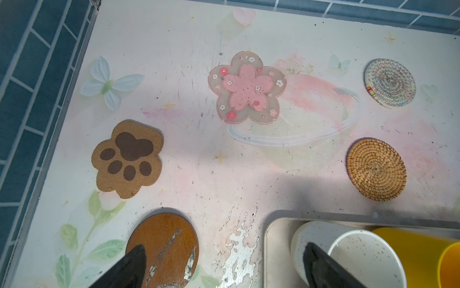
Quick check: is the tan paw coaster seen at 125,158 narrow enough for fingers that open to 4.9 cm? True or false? false
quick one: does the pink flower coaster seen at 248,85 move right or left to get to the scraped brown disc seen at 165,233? left
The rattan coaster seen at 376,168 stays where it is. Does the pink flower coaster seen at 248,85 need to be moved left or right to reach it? right
